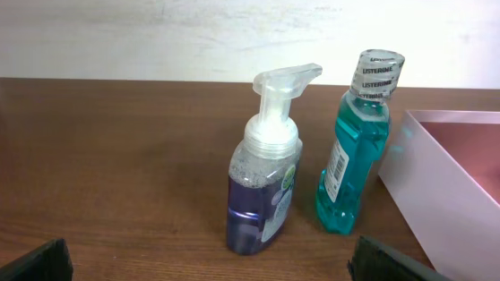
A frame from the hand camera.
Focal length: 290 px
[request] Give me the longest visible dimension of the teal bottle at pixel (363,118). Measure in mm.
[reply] I'd guess 173 mm.
